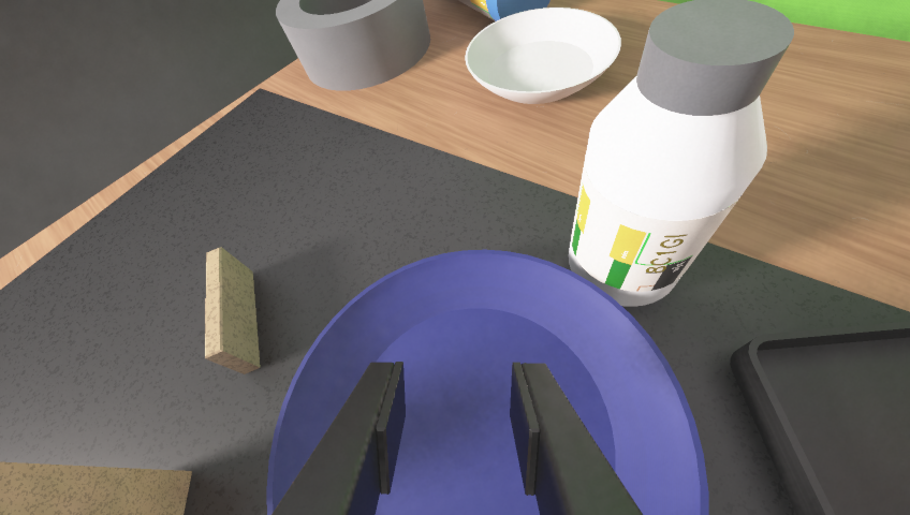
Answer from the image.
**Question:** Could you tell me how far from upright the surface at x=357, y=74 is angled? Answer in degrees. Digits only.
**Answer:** 0

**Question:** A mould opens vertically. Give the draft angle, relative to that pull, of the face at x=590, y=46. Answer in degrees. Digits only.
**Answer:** 47

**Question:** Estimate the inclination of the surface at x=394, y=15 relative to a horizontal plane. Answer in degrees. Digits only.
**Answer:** 90

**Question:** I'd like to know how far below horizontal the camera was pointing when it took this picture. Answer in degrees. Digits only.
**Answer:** 56

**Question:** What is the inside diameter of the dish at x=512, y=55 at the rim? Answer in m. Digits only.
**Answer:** 0.099

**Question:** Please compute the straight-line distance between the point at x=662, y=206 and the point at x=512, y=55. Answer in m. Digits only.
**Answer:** 0.216

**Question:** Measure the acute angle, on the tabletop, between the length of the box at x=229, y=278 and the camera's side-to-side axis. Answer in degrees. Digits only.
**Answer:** 68

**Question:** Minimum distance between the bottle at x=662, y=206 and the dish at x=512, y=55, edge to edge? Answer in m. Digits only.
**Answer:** 0.084

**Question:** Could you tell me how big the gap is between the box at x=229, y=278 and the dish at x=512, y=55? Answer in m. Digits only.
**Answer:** 0.181

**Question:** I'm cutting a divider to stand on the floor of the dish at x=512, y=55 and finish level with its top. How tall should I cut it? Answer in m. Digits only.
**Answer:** 0.016

